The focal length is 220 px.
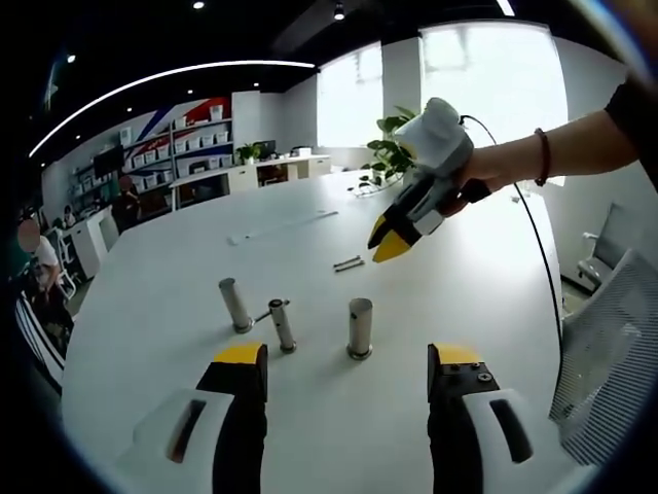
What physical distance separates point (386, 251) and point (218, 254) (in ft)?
1.086

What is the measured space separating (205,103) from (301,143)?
2.714 m

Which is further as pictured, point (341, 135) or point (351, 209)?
point (341, 135)

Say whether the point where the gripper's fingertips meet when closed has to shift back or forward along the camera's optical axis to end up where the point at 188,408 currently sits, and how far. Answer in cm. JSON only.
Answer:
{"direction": "back", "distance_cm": 7.4}

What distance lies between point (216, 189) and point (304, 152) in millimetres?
1959

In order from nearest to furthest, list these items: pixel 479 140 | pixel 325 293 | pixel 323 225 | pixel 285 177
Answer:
pixel 325 293 → pixel 323 225 → pixel 479 140 → pixel 285 177

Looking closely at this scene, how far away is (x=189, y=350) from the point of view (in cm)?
18.7

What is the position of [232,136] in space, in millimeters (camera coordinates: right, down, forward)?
(-2563, -2668, 4093)

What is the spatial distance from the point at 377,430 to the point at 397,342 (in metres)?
0.101

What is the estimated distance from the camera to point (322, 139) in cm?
399.2

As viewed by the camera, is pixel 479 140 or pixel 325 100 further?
pixel 325 100

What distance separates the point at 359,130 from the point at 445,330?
12.004 ft

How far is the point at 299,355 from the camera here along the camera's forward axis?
19.9cm

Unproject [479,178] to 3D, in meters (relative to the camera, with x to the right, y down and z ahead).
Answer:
(0.155, -0.082, 0.202)

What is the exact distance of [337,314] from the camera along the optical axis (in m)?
0.253

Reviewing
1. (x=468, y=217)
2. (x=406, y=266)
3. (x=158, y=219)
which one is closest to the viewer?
(x=406, y=266)

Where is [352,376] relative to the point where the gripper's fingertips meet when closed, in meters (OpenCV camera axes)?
(0.005, 0.057, 0.063)

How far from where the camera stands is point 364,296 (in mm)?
281

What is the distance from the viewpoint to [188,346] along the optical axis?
0.191m

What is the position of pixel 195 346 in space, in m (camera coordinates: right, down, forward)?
(-0.172, 0.111, 0.194)

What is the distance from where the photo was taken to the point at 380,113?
9.113ft

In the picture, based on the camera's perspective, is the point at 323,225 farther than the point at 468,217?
No

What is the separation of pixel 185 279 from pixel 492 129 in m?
2.683

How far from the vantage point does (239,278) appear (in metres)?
0.319

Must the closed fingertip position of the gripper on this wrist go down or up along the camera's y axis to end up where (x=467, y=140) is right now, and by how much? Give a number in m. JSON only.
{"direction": "up", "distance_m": 0.175}

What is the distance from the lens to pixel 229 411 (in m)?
0.048

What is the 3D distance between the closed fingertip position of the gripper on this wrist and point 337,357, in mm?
95
